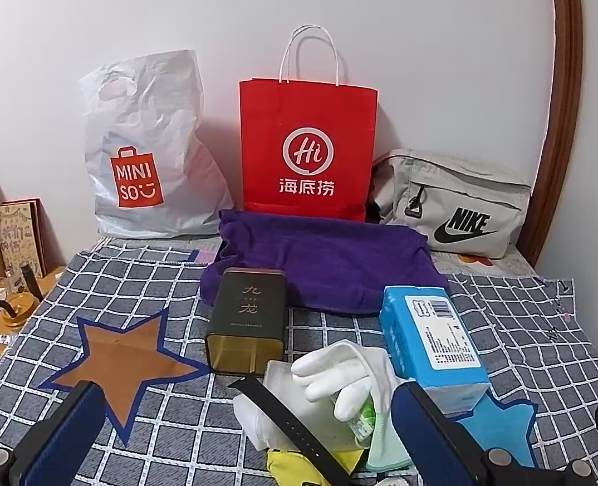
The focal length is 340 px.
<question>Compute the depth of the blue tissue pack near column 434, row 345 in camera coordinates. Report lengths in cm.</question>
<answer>Roughly 33.1 centimetres.</answer>
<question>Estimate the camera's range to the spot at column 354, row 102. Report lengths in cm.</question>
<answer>Around 52.9 centimetres.</answer>
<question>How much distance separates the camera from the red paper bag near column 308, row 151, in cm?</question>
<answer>I'd estimate 56.6 centimetres.</answer>
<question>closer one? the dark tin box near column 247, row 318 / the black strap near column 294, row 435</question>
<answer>The black strap is closer.</answer>
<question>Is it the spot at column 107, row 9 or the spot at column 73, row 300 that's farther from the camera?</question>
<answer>That would be the spot at column 107, row 9.</answer>
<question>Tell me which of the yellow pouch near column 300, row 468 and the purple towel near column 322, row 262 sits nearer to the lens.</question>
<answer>That would be the yellow pouch.</answer>
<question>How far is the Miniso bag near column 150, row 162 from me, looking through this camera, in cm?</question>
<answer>47.5 centimetres or so.</answer>
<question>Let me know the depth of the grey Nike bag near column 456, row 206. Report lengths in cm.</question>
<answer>I'd estimate 59.1 centimetres.</answer>
